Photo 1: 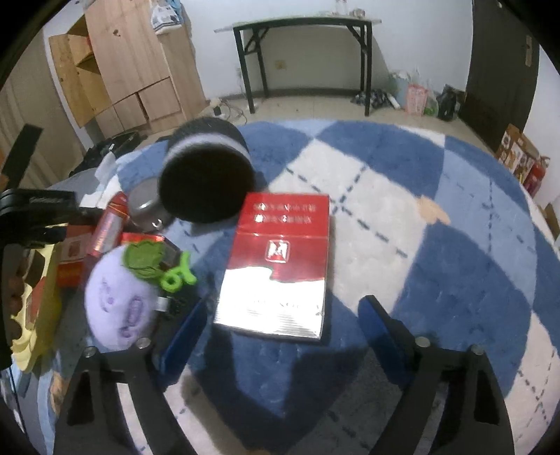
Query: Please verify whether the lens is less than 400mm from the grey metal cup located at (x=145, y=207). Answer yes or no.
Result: yes
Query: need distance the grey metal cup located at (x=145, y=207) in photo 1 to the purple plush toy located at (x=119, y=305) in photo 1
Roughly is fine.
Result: ~107mm
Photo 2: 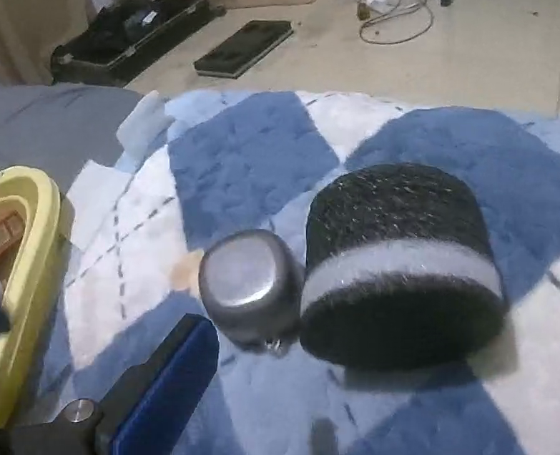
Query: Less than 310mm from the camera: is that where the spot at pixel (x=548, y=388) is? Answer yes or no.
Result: yes
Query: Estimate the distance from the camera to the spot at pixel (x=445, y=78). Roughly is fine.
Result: ~1167mm
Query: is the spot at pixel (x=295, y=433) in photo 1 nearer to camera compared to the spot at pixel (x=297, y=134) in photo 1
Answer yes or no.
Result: yes
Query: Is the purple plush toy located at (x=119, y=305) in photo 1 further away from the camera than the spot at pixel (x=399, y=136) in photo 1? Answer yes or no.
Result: no
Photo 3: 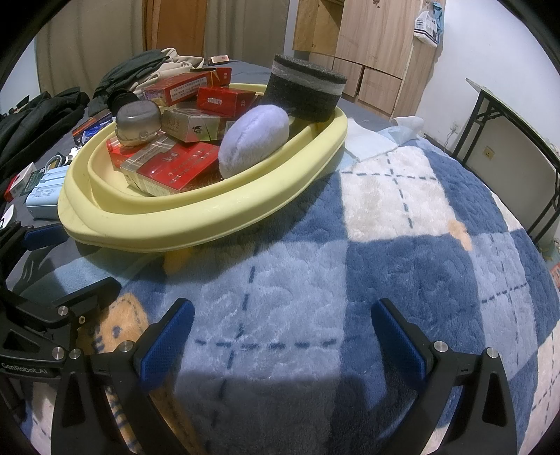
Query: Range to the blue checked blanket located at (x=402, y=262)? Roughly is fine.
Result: ~123mm
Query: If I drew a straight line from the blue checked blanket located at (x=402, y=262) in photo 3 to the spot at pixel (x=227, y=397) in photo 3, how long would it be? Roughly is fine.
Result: ~125mm
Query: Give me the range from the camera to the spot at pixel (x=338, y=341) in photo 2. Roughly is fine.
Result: ~154mm
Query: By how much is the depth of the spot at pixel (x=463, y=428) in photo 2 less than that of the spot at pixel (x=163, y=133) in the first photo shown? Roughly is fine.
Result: 1417mm
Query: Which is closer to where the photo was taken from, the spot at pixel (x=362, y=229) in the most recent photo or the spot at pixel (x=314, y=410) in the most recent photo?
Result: the spot at pixel (x=314, y=410) in the most recent photo
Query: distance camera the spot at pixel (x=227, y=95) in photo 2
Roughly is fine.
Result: ~378mm
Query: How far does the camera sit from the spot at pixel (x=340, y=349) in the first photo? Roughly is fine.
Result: ~122mm
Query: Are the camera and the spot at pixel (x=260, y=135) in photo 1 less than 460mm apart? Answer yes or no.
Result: yes
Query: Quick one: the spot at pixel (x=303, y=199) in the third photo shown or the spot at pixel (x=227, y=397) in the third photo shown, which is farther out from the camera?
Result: the spot at pixel (x=303, y=199) in the third photo shown
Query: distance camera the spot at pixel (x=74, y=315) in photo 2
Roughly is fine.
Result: ~284mm
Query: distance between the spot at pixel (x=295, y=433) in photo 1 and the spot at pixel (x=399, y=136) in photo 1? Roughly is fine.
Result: ~296mm
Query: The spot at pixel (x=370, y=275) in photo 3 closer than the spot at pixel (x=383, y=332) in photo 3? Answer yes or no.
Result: no
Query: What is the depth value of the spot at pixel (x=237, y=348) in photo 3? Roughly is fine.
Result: ~96mm
